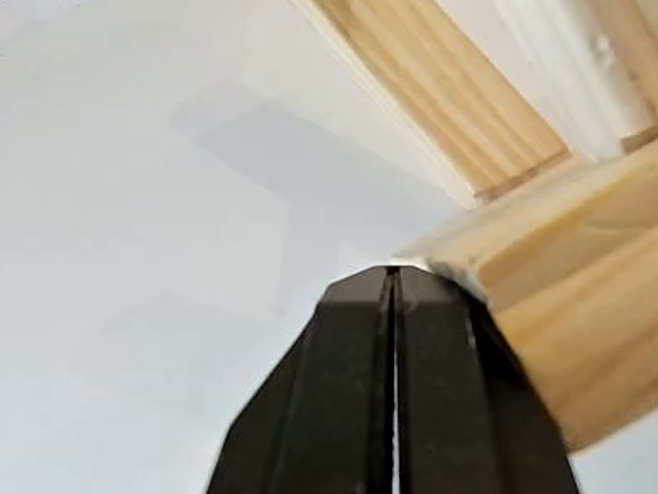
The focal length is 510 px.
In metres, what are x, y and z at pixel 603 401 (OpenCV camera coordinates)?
(0.042, 0.024, 0.074)

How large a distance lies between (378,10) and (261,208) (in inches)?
4.53

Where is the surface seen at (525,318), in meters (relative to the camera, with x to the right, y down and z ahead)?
(0.029, 0.011, 0.072)

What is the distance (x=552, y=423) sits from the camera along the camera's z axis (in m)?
0.059

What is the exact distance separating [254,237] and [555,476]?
19.9 cm

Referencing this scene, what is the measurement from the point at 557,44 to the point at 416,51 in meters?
0.092

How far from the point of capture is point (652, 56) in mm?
69

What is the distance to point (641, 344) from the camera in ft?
0.237

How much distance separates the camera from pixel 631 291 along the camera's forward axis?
72 millimetres

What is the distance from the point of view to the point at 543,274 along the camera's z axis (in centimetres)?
7.3

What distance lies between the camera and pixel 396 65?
0.521ft

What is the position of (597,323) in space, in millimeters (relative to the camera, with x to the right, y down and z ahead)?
(40, 12, 73)

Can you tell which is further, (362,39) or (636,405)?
(362,39)

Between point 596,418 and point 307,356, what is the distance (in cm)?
4.5

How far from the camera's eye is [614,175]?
0.073m

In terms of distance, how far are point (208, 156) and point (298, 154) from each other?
0.169 ft

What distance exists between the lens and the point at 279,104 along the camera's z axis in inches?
11.44

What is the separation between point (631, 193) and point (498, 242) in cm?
2.1

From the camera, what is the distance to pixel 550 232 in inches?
2.88

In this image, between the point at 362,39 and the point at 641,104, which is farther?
the point at 362,39
